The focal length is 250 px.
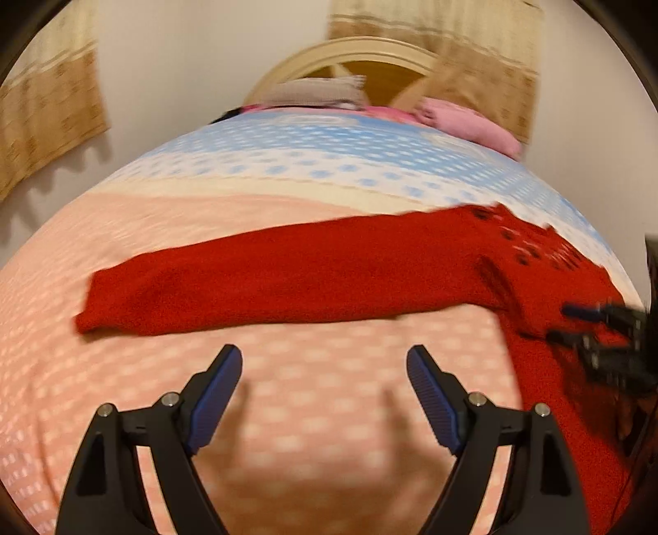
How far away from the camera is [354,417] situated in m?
0.129

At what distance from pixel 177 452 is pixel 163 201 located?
1.236 feet

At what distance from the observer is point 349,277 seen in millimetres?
207

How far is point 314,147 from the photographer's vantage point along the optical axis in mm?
487

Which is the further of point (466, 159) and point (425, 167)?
point (466, 159)

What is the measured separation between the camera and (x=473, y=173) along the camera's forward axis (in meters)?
0.510

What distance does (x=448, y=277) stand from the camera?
212 millimetres

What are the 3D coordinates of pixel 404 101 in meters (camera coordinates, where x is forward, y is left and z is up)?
(1.272, -0.550, 1.178)

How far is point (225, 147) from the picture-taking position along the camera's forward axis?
0.507 meters

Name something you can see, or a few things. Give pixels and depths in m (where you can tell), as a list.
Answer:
- red sweater (287,271): 0.210 m
- pink bedspread (287,411): 0.129 m
- headboard (353,48)

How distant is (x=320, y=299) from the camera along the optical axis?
0.190 meters

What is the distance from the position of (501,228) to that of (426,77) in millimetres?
1518

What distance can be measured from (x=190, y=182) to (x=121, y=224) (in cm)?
14.1

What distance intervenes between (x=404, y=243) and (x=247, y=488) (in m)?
0.244

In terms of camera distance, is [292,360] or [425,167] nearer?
[292,360]

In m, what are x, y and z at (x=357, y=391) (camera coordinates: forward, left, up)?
(0.140, -0.022, -0.066)

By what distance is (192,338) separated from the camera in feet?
0.522

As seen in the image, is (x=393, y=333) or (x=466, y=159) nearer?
(x=393, y=333)
